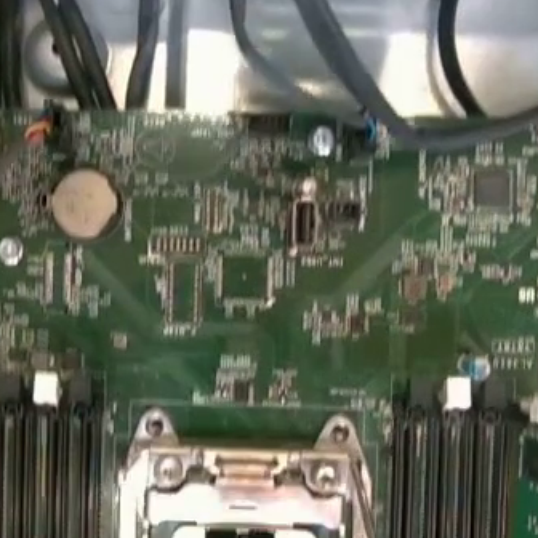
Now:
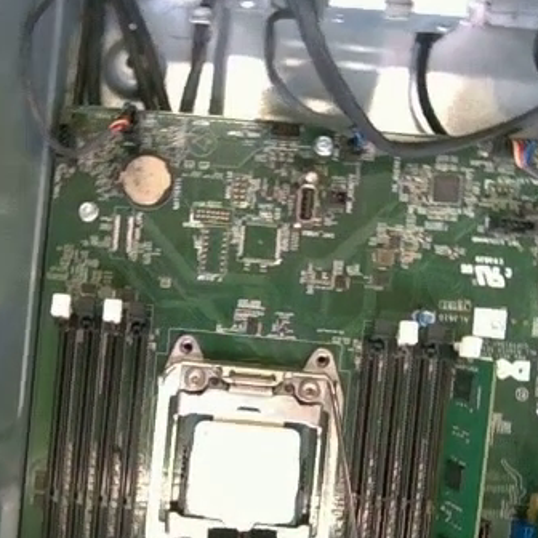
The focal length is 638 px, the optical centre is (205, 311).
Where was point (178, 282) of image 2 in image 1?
[137, 339]
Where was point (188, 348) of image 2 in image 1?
[156, 427]
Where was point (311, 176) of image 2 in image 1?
[308, 185]
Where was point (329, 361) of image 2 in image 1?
[348, 432]
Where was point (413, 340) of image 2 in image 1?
[466, 403]
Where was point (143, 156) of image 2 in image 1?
[78, 171]
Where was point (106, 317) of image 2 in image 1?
[38, 399]
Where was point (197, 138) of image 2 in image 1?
[150, 143]
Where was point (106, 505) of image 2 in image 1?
out of view
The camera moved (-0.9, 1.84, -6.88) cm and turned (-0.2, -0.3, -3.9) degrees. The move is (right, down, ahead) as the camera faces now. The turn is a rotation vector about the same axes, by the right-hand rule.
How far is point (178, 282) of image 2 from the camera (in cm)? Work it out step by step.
Match in image 1: (137, 339)
Lens distortion: small
Corrected for the turn = (137, 339) rotated by (0.2, 0.3, 3.9) degrees = (139, 332)
Parallax in y = 332 - 282 = 50 px
Pixels from centre = 332 - 311 = 21 px
Depth = (focal length · move down - pixels from centre · move ahead) / parallax = (638 · 1.84 - 21 · (-6.88)) / 50 = (1173.92 - (-144.48)) / 50 = 1318.4 / 50 = 26.4 cm
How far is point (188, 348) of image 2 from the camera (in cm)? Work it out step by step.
Match in image 1: (156, 427)
Lens distortion: small
Corrected for the turn = (156, 427) rotated by (0.2, 0.3, 3.9) degrees = (152, 421)
Parallax in y = 421 - 348 = 73 px
Pixels from centre = 421 - 311 = 110 px
Depth = (focal length · move down - pixels from centre · move ahead) / parallax = (638 · 1.84 - 110 · (-6.88)) / 73 = (1173.92 - (-756.8)) / 73 = 1930.72 / 73 = 26.4 cm
